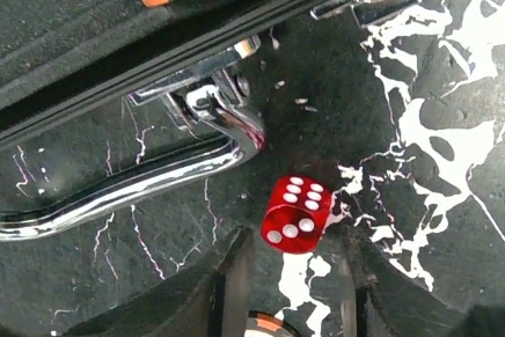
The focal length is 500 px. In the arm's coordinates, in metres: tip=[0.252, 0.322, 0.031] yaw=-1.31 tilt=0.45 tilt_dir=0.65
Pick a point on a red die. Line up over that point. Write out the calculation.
Red die: at (299, 205)
Where the gripper would land: (294, 233)
Offset right in the image ~ 0.001 m
Offset up in the image ~ 0.008 m
Image right, in the arm's axes = (cos(yaw), sin(yaw)) = (cos(-1.31), sin(-1.31)) = (0.258, -0.966)
Image up, in the arm's axes = (-sin(yaw), cos(yaw)) = (0.966, 0.258)
Move = offset right * image right + offset up * image up = 0.001 * (0.258, -0.966) + 0.008 * (0.966, 0.258) = (0.008, 0.001) m
Target = tip + move = (0.252, 0.322) + (0.008, 0.001) = (0.260, 0.323) m
Length of the move = sqrt(0.008**2 + 0.001**2) = 0.008 m
Lined up already (within 0.02 m)? 0.008 < 0.02, so yes
